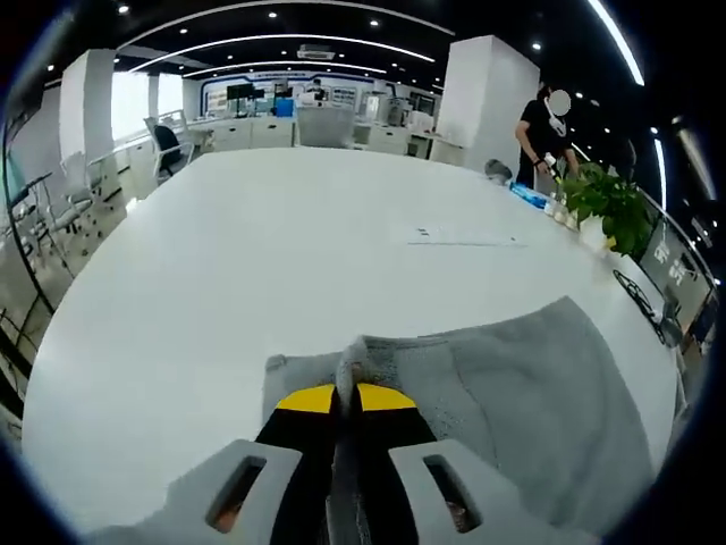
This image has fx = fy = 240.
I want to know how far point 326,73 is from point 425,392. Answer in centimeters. ~631.9 cm
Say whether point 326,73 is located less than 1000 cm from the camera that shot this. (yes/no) yes
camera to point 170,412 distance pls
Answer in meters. ~0.102 m
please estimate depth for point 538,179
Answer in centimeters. ~99.6 cm
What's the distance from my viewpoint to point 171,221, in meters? ~0.274 m
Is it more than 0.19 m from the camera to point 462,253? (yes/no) yes
